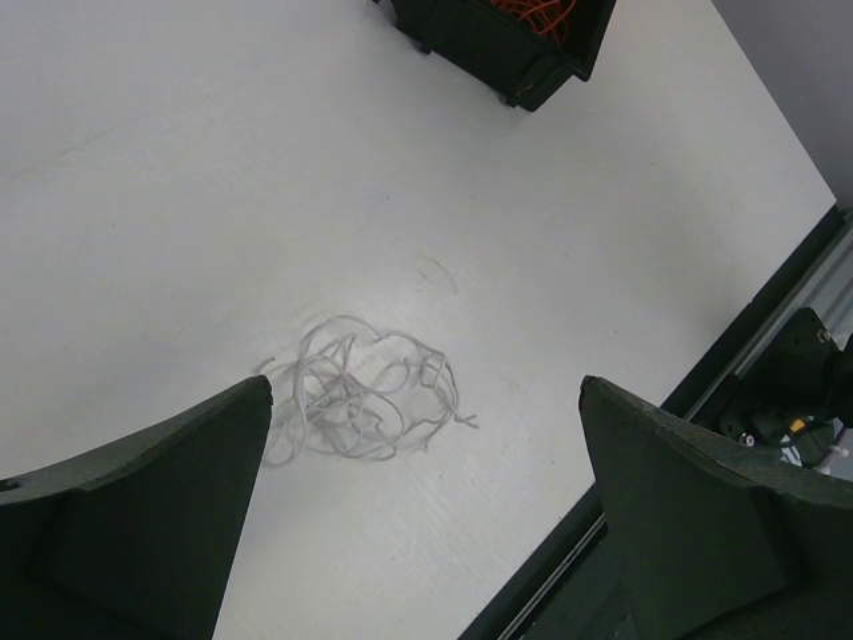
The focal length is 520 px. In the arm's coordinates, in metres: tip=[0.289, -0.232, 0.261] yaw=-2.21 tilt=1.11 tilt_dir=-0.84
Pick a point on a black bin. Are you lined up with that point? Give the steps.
Black bin: at (484, 40)
Going straight down, the gripper lands at: (303, 410)
Error right in the picture ≈ 0.122 m
Error up in the picture ≈ 0.294 m
Picture right, in the arm's axes = (cos(yaw), sin(yaw)) = (cos(-2.21), sin(-2.21)) = (-0.597, -0.803)
Picture up, in the arm's axes = (-sin(yaw), cos(yaw)) = (0.803, -0.597)
Move = error right * picture right + error up * picture up = 0.122 * (-0.597, -0.803) + 0.294 * (0.803, -0.597) = (0.163, -0.273) m
Target = tip + move = (0.289, -0.232) + (0.163, -0.273) = (0.452, -0.505) m
Length of the move = sqrt(0.163^2 + (-0.273)^2) = 0.318 m
Lined up (within 0.02 m)? 0.318 >= 0.02, so no
